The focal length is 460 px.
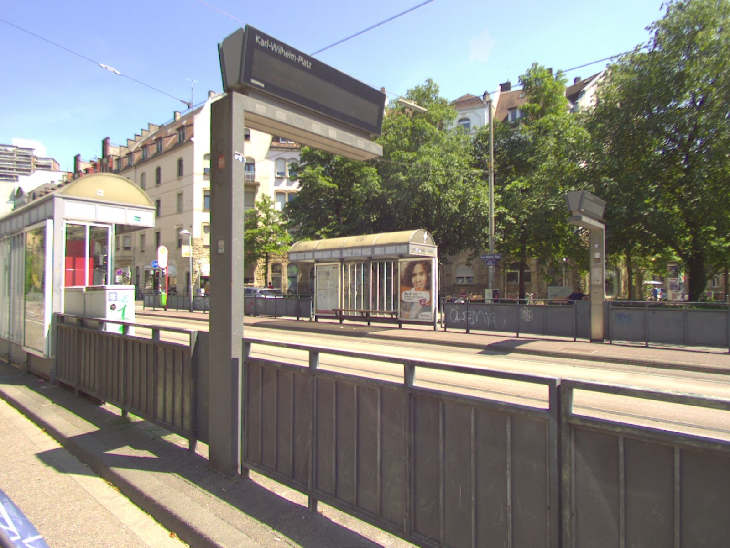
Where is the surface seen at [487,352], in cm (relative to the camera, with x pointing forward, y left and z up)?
(1000, -267, -167)

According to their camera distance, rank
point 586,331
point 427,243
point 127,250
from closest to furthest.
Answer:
point 586,331, point 427,243, point 127,250

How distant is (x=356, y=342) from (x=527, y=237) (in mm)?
15549

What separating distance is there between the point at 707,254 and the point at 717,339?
1225 cm

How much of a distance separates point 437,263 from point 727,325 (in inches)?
266

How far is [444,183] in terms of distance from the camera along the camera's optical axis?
2375cm

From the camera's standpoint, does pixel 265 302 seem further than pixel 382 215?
No

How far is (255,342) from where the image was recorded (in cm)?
1217

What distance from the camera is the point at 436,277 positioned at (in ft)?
44.1

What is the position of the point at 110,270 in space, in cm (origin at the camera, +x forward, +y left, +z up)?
(674, 381, 6)

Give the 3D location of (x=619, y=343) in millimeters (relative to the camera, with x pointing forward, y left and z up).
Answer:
(10606, -5851, -1550)

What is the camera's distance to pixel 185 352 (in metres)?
10.2

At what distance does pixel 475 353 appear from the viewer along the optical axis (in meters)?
10.1

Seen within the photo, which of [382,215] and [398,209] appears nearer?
[398,209]

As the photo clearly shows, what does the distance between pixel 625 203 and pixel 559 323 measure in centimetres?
900

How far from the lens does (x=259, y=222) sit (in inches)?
1593

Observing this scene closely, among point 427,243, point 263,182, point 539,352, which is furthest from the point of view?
point 263,182

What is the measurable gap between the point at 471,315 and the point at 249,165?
10.3 meters

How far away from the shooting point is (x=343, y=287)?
631 inches

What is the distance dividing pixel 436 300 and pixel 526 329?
274 cm

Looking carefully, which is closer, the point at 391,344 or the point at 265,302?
the point at 391,344

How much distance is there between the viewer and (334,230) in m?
28.6

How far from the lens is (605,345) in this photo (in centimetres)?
996
